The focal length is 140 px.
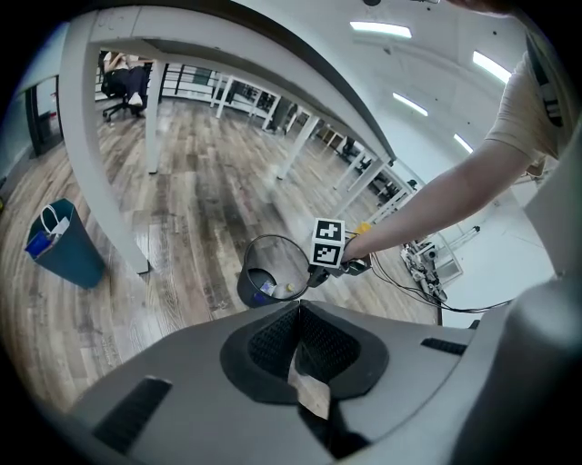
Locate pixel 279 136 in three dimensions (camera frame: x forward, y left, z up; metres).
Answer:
(2.452, 0.359, 1.987)

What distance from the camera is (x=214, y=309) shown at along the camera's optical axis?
46.5cm

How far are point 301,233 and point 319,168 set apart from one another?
1843mm

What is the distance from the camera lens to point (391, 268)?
4.940 ft

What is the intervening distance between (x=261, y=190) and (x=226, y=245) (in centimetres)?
60.5

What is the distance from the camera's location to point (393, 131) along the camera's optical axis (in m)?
3.78

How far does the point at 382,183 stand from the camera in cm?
393.5

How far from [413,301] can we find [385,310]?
845mm

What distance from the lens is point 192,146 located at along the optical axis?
0.97 metres

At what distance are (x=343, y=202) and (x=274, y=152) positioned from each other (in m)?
1.40

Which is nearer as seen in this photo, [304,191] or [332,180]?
[304,191]

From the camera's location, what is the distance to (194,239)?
1.920 feet

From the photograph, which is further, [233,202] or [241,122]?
[241,122]

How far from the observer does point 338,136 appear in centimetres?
504.6

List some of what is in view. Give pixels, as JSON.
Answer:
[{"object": "paper scrap", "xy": [311, 392]}]

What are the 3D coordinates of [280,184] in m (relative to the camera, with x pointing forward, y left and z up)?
(1.295, 0.163, 0.483)

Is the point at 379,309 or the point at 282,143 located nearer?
the point at 379,309

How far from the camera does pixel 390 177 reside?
1551 mm
